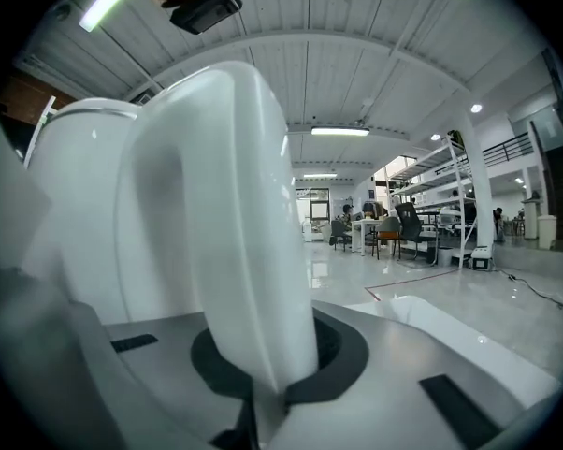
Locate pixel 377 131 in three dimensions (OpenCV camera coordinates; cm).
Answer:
(232.8, -230.9, 268.3)

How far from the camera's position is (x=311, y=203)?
16.797ft

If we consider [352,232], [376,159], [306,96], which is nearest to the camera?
[306,96]

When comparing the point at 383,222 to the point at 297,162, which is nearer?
the point at 383,222

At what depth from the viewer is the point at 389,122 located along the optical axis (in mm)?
2347

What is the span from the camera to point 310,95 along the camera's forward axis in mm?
2032

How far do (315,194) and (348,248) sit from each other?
7.561 feet

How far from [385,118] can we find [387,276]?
329.2cm

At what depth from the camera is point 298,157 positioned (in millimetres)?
4450

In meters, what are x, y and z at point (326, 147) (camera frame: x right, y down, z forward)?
(1.323, -2.296, 3.754)

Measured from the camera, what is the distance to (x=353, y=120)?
253.5 cm

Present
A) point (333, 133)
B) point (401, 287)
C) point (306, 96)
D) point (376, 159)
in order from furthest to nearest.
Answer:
point (376, 159)
point (333, 133)
point (306, 96)
point (401, 287)

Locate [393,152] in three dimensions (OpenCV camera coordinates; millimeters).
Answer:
(3452, -2289, 3403)

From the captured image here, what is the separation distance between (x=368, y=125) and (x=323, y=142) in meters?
1.285

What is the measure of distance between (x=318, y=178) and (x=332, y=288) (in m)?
4.279

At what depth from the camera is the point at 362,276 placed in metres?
1.713

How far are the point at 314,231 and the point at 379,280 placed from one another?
3904mm

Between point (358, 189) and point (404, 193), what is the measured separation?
2008mm

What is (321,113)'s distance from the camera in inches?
97.14

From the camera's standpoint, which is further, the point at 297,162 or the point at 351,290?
the point at 297,162

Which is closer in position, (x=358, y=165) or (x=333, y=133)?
(x=333, y=133)

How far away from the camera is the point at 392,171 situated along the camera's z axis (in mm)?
4650

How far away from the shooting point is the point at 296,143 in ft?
11.994
